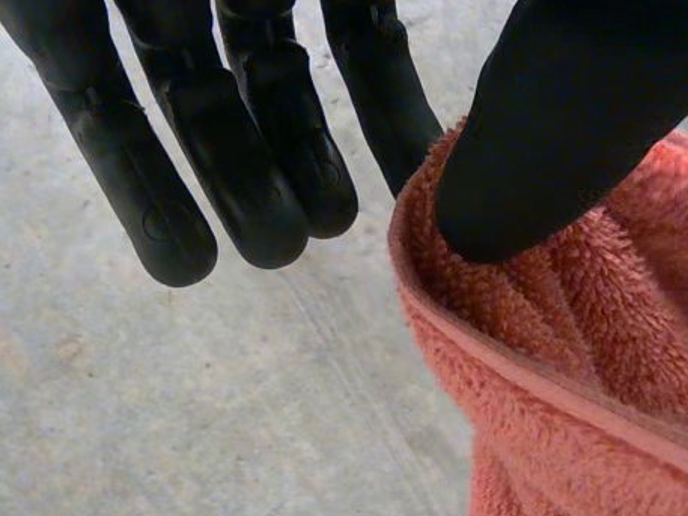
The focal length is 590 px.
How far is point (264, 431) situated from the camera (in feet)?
2.15

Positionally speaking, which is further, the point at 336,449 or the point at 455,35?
the point at 455,35

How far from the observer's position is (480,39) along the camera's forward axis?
81.6cm

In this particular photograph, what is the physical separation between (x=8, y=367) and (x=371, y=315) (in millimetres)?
398

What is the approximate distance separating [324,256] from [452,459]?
28.4cm

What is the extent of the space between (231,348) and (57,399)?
187 mm

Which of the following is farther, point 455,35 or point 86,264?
point 455,35

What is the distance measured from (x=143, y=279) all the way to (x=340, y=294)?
0.23 meters

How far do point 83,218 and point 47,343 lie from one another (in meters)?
0.14

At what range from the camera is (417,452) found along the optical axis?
688 mm

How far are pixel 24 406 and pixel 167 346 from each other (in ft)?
0.51

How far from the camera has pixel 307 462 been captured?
0.66 m

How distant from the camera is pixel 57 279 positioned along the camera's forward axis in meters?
0.64

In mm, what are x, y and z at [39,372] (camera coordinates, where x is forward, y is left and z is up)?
(615, 320, -121)

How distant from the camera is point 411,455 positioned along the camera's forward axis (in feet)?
2.25

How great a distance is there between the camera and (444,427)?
0.70 m

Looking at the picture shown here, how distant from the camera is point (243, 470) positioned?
0.64 meters

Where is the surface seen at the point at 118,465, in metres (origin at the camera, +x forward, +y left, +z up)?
(0.615, 0.238, -0.219)

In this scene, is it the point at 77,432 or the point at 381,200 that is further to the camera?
the point at 381,200

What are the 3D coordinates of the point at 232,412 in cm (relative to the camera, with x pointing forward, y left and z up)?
(65.0, 12.3, -17.2)

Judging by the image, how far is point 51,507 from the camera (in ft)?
1.95
